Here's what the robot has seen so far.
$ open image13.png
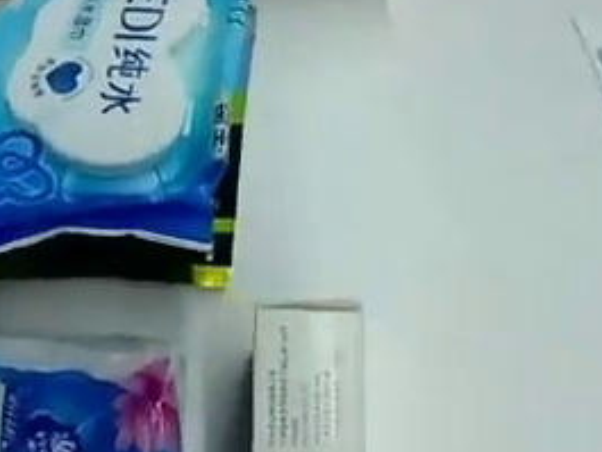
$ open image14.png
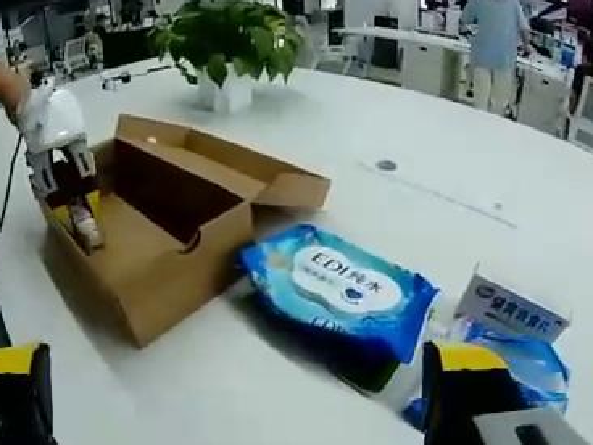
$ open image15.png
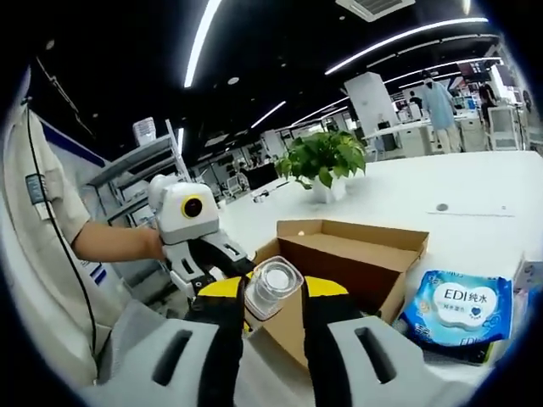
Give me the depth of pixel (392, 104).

~155.5 inches

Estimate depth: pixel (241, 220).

~39.8 inches

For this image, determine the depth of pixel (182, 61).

~63.8 inches

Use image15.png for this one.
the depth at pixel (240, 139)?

~238.8 inches

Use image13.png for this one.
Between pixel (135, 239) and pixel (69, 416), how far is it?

~2.4 inches

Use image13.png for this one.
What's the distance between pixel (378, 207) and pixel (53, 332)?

~5.6 inches

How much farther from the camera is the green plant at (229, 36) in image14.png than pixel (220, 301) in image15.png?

23.2 inches

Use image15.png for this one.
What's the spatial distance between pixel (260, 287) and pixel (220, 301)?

~1.2 inches

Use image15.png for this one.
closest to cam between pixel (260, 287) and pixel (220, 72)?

pixel (260, 287)

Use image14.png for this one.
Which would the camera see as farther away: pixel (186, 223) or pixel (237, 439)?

pixel (186, 223)

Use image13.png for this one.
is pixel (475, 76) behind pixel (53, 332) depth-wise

yes

